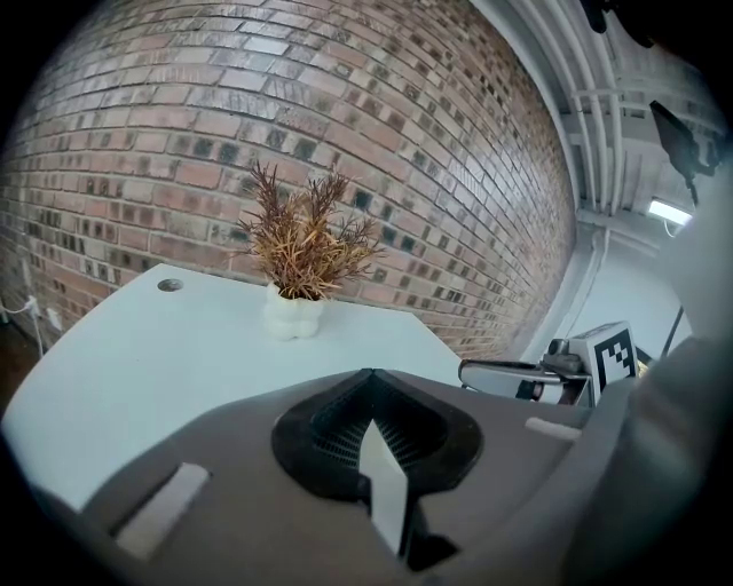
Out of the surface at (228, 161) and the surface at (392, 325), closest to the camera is the surface at (228, 161).
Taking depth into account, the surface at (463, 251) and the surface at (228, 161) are 785 mm apart.
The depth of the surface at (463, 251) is 632 mm.
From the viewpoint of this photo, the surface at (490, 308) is 933 mm away.
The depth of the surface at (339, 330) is 374 mm.
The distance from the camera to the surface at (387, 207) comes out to 449 mm.
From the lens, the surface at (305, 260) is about 215 mm away.
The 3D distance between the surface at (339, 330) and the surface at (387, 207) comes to 346 mm.
